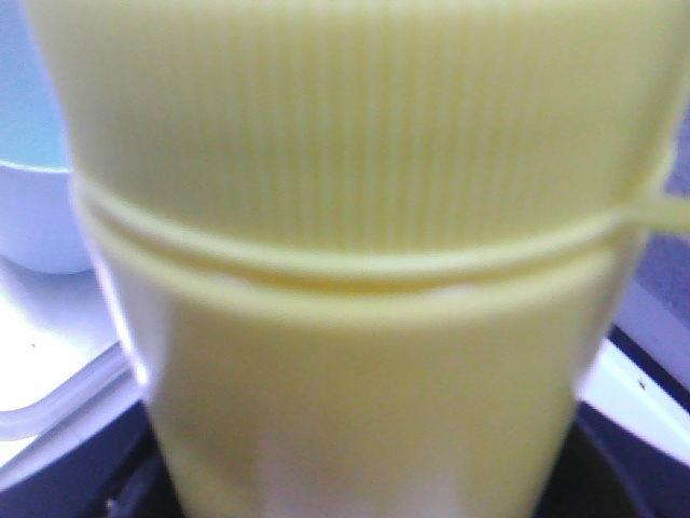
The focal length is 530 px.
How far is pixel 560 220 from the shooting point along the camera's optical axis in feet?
0.33

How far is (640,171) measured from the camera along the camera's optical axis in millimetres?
178

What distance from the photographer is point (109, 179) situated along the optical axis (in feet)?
0.25

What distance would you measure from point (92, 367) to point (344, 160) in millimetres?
189

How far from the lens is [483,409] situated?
0.198 ft

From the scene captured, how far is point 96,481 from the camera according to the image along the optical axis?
58mm

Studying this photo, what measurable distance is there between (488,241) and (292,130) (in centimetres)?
3.0

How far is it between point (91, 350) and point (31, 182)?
0.270 ft

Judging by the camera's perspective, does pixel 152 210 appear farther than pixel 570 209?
No

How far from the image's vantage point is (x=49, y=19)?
0.06m

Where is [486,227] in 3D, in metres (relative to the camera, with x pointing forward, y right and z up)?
(0.066, 0.018, 0.002)

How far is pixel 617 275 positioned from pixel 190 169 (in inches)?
7.62

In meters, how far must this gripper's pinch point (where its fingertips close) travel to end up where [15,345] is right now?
0.15

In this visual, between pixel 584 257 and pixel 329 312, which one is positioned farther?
pixel 584 257

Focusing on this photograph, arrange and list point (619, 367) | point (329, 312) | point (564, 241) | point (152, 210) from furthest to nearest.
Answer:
point (619, 367)
point (564, 241)
point (152, 210)
point (329, 312)

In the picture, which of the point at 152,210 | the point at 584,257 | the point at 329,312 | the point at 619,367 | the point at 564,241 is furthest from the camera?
the point at 619,367

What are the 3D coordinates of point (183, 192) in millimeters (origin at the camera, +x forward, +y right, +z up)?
(65, -19, 7)

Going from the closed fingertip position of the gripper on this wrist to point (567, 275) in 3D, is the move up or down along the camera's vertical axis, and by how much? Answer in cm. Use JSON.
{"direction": "up", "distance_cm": 2.6}

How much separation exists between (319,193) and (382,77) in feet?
0.04

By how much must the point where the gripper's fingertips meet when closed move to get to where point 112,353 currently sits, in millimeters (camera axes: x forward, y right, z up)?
(97, -94, -11)

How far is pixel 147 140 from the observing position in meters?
0.06

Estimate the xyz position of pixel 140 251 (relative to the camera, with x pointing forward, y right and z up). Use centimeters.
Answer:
(8.3, -3.1, -0.1)

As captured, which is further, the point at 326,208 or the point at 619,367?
the point at 619,367

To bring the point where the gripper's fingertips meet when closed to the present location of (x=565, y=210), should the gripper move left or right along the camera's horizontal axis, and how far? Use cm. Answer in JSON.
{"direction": "right", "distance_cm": 4.0}

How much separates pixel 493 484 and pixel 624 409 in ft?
1.16

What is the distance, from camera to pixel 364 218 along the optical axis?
0.189 ft

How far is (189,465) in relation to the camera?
0.07 m
